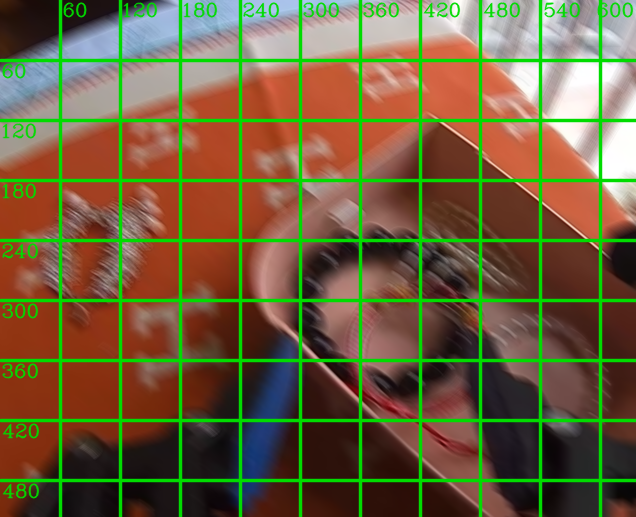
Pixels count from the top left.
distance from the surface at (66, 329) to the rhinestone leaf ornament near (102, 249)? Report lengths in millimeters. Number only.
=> 52
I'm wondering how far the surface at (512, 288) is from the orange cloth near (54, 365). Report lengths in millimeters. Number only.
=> 251
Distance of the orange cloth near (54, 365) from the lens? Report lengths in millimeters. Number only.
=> 190
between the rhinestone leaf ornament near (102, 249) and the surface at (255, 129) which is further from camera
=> surface at (255, 129)
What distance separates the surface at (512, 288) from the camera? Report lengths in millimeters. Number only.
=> 202
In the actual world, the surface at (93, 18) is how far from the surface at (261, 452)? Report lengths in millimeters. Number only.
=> 1237
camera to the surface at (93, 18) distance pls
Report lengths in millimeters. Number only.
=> 894
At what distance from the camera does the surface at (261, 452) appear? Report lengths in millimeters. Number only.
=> 79
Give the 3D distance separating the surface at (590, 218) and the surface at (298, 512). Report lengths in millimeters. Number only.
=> 241
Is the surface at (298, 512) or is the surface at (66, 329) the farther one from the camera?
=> surface at (66, 329)
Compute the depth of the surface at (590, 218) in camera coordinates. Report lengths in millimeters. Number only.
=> 228
